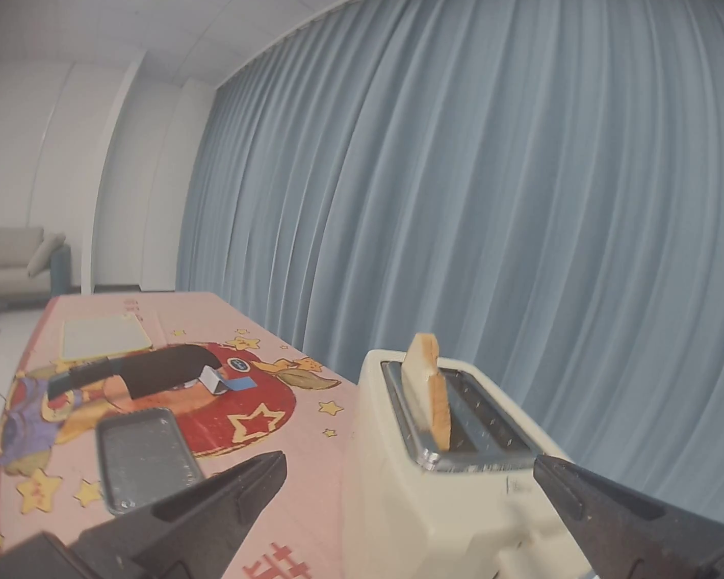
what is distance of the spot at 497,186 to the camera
Approximately 80 cm.
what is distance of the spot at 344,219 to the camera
Approximately 121 cm.
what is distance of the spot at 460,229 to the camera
Approximately 84 cm.
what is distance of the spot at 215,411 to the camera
Approximately 34 cm.
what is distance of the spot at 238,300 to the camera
Approximately 192 cm.
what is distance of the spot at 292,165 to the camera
Approximately 155 cm.
